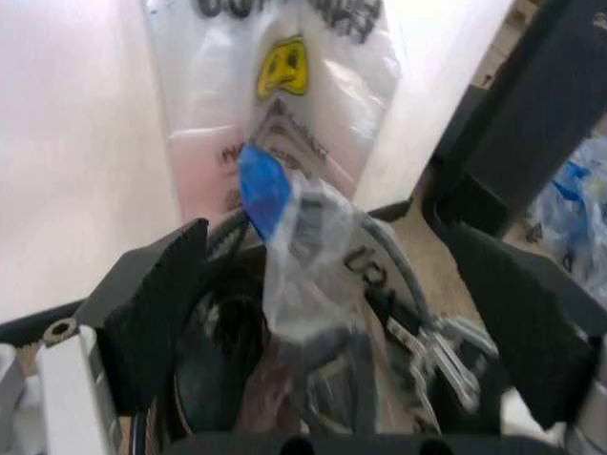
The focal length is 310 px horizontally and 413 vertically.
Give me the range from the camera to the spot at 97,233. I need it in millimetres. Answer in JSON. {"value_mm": 435}
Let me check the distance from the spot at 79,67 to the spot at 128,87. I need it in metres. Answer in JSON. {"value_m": 0.046}
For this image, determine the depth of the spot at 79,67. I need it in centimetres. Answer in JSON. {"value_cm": 31.2}
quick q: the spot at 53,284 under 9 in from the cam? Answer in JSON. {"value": false}
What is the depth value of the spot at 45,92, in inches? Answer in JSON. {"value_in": 12.2}
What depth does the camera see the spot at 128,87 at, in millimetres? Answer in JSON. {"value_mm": 346}
